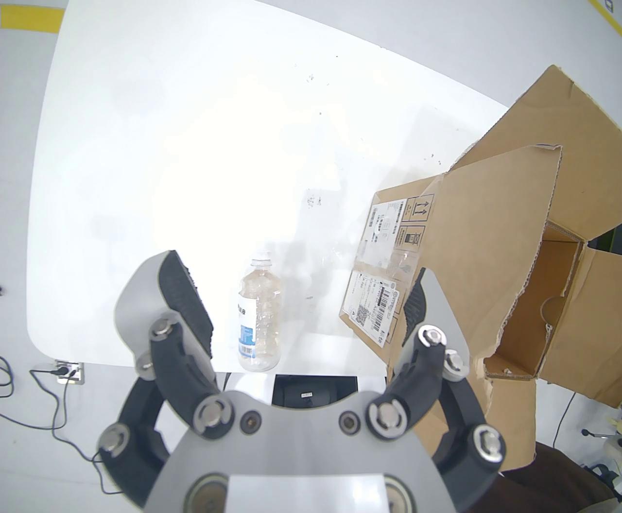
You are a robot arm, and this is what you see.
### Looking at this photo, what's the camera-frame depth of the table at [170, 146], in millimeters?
334 millimeters or so.

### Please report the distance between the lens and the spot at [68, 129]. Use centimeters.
29.9 centimeters.

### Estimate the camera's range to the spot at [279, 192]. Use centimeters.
Depth: 37.8 centimeters.

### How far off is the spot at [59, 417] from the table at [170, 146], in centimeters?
It comes to 130.8 centimeters.

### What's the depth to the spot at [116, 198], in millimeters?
The spot at [116, 198] sits about 327 millimeters away.

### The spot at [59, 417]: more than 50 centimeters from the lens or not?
yes

